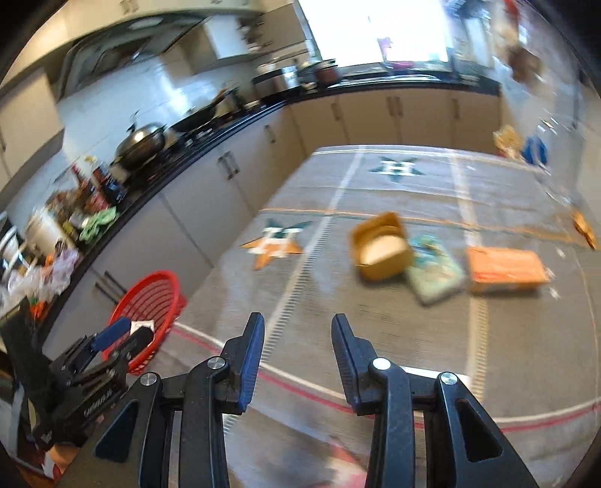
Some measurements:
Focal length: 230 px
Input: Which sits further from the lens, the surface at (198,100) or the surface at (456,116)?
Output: surface at (198,100)
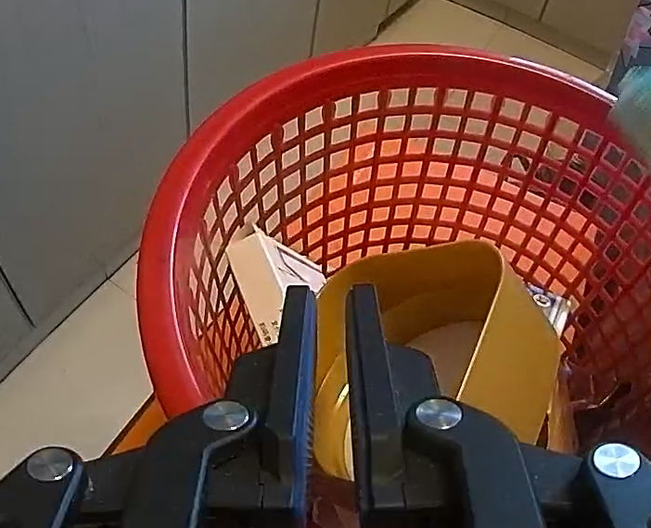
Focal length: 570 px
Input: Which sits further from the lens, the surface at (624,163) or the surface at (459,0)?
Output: surface at (459,0)
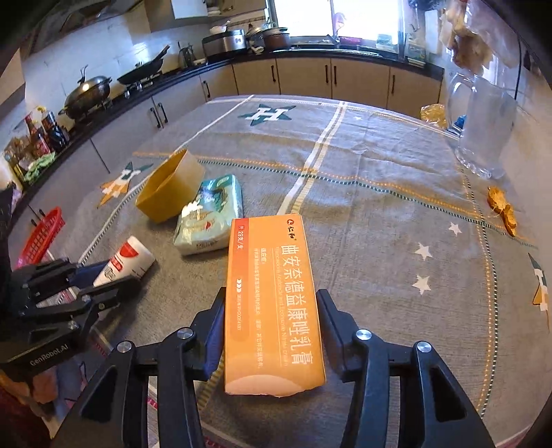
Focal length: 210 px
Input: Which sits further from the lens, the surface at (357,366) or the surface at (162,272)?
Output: surface at (162,272)
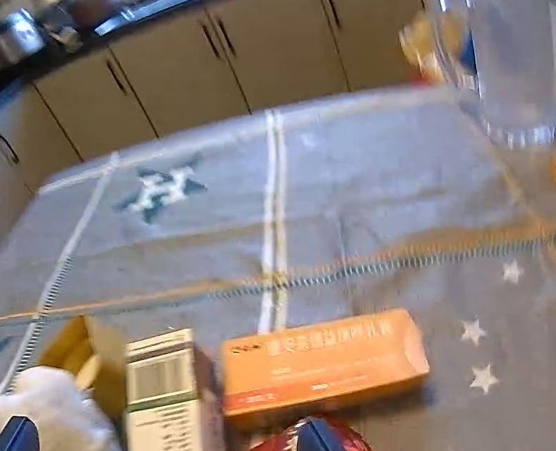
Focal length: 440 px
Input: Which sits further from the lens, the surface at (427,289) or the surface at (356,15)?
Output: surface at (356,15)
